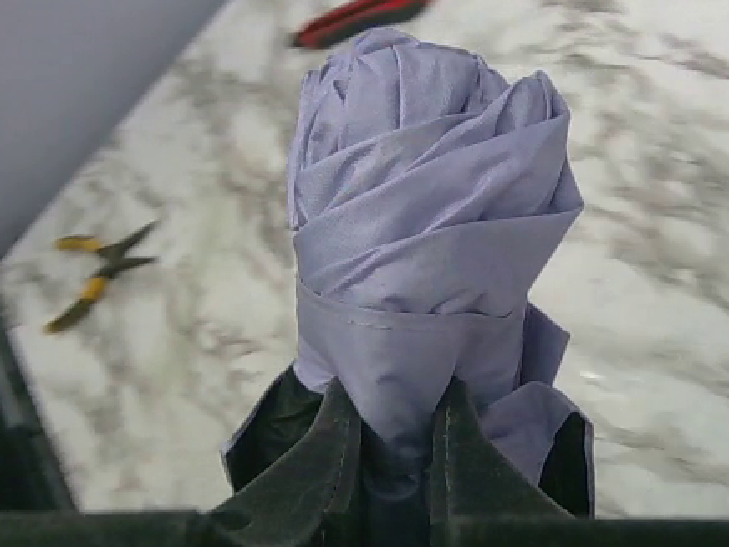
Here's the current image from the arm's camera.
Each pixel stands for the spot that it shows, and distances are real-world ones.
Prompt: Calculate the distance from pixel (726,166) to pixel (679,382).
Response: roughly 15.2 cm

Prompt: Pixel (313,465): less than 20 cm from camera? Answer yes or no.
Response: Yes.

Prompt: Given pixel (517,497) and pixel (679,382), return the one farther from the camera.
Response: Pixel (679,382) lies farther out.

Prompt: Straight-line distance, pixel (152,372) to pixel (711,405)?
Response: Approximately 48.3 cm.

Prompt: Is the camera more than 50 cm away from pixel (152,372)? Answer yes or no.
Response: Yes.

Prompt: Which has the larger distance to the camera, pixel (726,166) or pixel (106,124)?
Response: Pixel (106,124) lies farther out.

